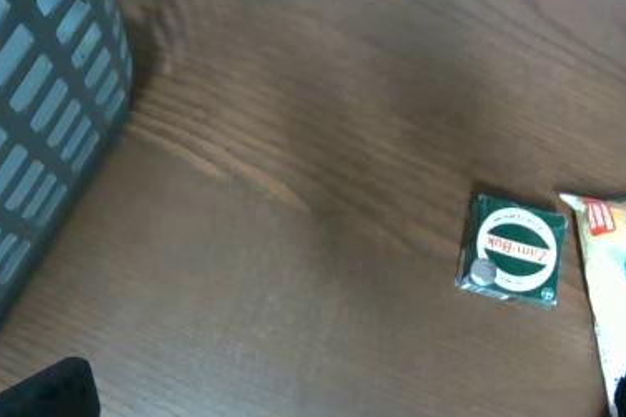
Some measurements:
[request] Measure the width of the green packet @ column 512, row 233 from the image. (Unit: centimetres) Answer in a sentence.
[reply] The green packet @ column 512, row 233 has a width of 6.5 centimeters.
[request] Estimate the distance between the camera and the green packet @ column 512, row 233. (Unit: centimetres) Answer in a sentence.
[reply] The scene depth at the green packet @ column 512, row 233 is 35.9 centimeters.
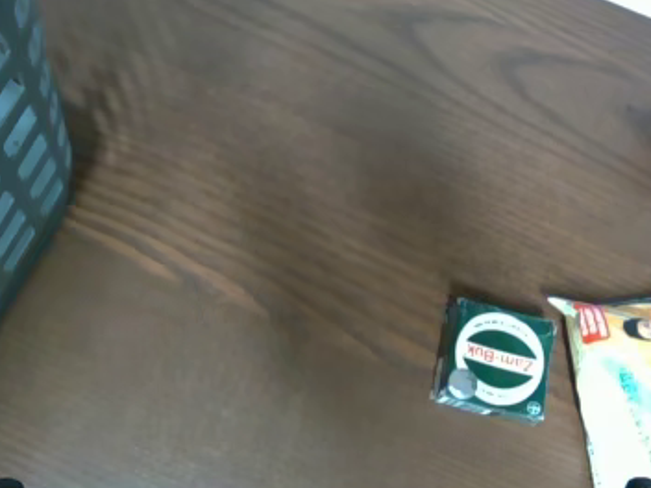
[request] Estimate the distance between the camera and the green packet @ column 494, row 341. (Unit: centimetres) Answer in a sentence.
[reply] The scene depth at the green packet @ column 494, row 341 is 35.9 centimeters.
